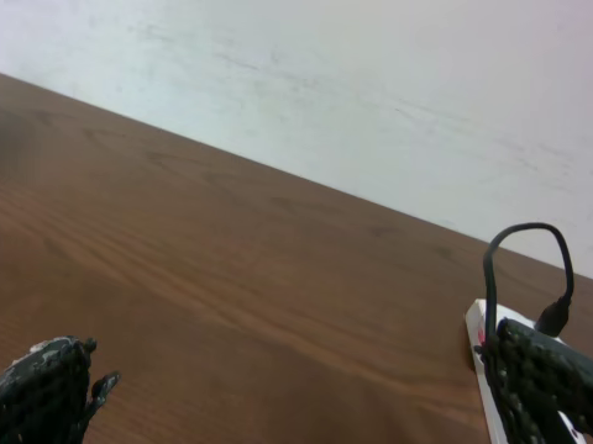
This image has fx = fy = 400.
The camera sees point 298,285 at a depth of 40.1 cm.
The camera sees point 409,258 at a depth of 50.6 cm.
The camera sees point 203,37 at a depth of 58.5 cm.
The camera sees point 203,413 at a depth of 25.9 cm.
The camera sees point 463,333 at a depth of 40.4 cm.
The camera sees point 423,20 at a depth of 51.3 cm.
